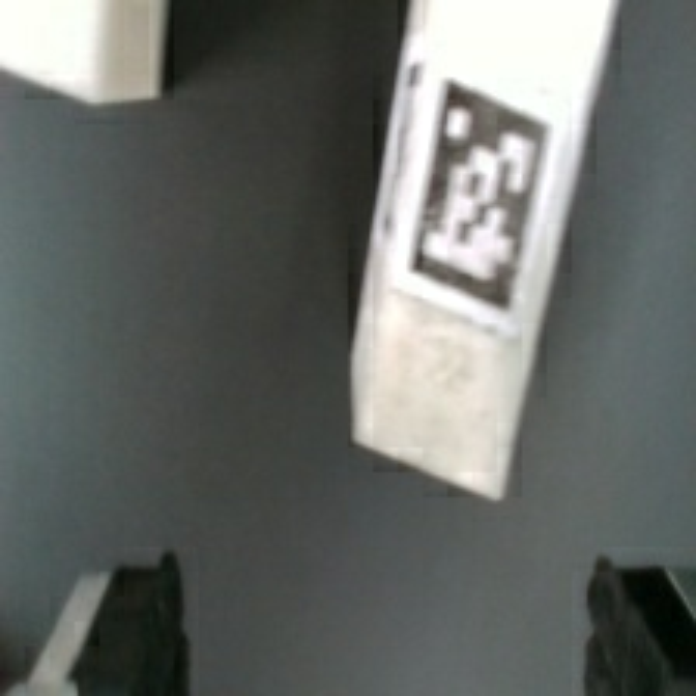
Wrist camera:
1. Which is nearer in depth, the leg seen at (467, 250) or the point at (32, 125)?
Pretty sure it's the leg seen at (467, 250).
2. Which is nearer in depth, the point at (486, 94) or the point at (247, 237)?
Pretty sure it's the point at (486, 94).
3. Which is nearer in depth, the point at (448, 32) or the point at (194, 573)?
Pretty sure it's the point at (448, 32).
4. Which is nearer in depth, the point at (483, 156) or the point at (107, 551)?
Pretty sure it's the point at (483, 156).
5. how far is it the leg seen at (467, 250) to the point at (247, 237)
The distance is about 5.5 centimetres.
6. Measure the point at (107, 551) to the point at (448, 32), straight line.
My estimate is 11.2 centimetres.
